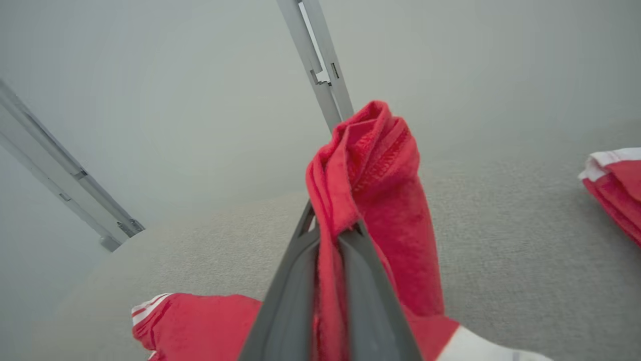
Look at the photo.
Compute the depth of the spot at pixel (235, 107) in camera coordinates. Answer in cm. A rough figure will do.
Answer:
The depth is 67 centimeters.
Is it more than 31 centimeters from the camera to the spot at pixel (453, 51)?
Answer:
yes
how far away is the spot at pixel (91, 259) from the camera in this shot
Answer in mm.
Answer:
Roughly 925 millimeters.
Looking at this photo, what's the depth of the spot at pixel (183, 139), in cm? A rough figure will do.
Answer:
The depth is 77 centimeters.
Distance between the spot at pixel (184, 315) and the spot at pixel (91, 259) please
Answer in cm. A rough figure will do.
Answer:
I get 104 centimeters.
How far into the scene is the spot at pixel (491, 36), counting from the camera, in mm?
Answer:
Somewhere near 465 millimeters.
